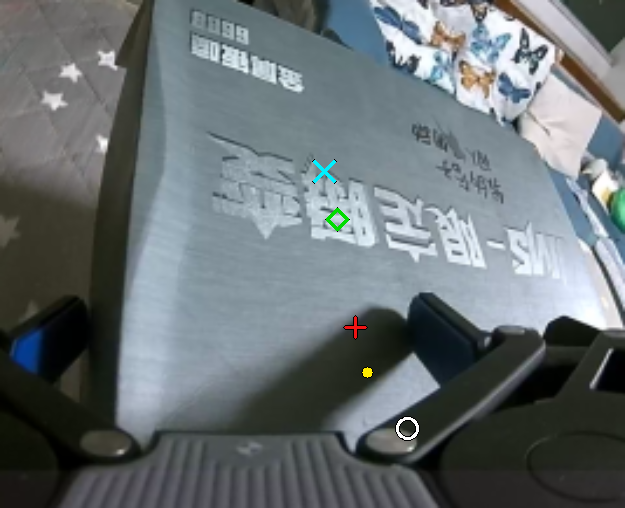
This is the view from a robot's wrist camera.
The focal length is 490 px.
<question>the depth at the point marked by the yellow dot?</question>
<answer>Depth: 13.8 centimetres.</answer>
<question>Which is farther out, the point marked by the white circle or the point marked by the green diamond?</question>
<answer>I think the point marked by the green diamond.</answer>
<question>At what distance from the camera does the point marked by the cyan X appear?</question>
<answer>The point marked by the cyan X sits about 15.9 centimetres away.</answer>
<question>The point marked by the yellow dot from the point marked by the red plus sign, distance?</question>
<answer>Looks like 1.4 centimetres.</answer>
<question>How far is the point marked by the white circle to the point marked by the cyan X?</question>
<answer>10.3 centimetres</answer>
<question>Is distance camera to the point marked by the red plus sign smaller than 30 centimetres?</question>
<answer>yes</answer>
